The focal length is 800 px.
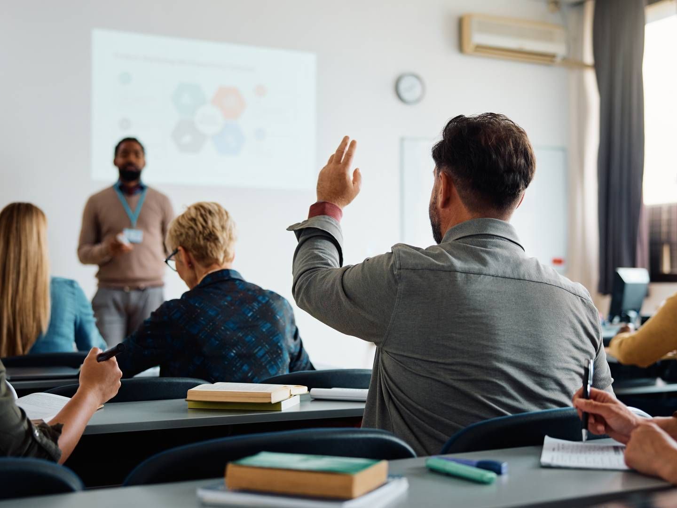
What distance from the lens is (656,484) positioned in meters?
1.17

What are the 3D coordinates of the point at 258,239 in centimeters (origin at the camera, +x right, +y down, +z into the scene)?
(-61, -11, 620)

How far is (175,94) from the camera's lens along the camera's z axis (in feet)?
19.4

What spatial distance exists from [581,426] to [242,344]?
1295 millimetres

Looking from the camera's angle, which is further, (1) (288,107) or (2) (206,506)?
(1) (288,107)

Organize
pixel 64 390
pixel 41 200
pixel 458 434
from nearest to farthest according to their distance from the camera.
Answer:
1. pixel 458 434
2. pixel 64 390
3. pixel 41 200

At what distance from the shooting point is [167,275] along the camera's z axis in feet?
19.2

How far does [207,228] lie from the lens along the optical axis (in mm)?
2804

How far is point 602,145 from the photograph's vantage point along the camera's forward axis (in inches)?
278

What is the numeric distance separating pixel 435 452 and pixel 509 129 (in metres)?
0.73

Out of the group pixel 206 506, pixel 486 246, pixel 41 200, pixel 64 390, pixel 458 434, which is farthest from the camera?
pixel 41 200

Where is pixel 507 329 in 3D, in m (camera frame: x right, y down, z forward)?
(0.35, 0.16, 1.64)

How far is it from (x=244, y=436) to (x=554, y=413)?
0.62m

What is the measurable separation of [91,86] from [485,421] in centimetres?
490

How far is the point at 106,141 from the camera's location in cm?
573

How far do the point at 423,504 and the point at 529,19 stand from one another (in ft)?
22.4

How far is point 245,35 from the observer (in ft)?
20.2

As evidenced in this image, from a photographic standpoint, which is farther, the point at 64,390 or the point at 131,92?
the point at 131,92

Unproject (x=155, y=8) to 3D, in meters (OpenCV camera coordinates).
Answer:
(-1.32, -1.78, 5.88)

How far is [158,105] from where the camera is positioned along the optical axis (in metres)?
5.87

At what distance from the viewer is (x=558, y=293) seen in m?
1.71

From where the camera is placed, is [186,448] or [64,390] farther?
[64,390]

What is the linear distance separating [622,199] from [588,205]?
0.48m
